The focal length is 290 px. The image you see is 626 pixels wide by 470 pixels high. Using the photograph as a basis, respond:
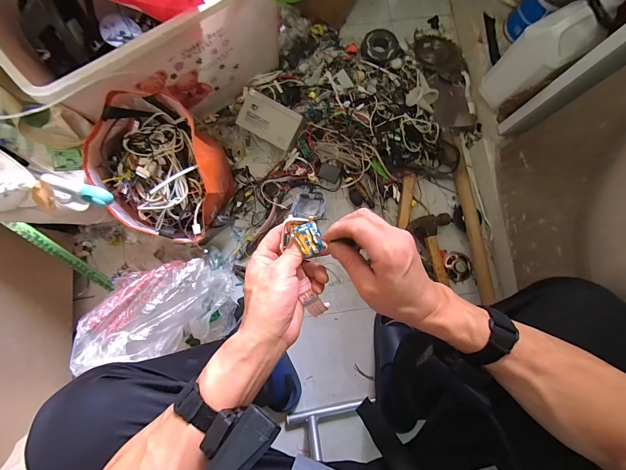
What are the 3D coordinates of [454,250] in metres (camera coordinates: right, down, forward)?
(0.372, 0.040, 0.774)

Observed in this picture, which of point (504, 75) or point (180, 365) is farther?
point (504, 75)

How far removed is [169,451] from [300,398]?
0.509 meters

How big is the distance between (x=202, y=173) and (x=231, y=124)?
0.298 metres

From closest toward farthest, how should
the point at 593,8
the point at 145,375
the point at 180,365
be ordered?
the point at 145,375 → the point at 180,365 → the point at 593,8

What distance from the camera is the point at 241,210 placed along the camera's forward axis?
2.519ft

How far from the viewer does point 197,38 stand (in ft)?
1.849

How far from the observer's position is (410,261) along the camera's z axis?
0.909ft

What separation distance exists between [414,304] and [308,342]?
1.646 feet

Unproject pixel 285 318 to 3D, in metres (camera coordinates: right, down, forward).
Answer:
(-0.027, 0.083, 0.292)

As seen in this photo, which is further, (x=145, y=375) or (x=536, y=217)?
(x=536, y=217)

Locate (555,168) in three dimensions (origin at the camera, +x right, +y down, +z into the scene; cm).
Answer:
(43.5, -12.0, 52.8)

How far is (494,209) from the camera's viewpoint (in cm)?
73.2

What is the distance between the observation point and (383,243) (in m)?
0.275

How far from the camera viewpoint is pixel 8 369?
543 mm

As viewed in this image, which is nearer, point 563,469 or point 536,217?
point 563,469

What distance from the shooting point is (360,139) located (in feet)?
2.499

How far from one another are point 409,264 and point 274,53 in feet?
2.306

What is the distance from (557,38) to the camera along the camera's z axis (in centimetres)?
53.4

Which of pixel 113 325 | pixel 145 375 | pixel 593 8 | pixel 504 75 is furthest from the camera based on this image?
pixel 504 75

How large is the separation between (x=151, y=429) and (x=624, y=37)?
0.794 meters

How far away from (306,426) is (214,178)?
0.605m

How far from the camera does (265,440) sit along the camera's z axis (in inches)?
9.76
